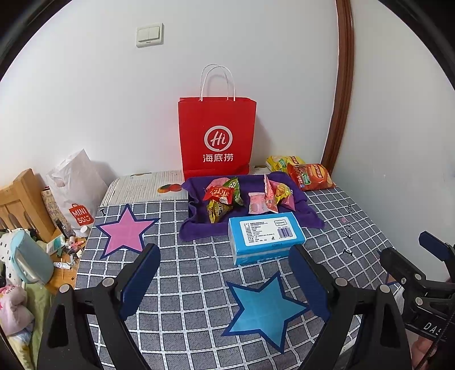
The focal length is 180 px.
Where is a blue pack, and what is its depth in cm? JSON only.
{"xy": [258, 236], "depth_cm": 33.8}
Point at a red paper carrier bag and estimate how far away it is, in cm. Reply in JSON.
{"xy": [215, 127], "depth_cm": 47.3}
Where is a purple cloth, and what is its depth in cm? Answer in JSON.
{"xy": [196, 226], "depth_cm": 38.4}
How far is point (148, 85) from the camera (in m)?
0.44
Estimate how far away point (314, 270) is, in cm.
7.8
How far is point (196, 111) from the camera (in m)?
0.43
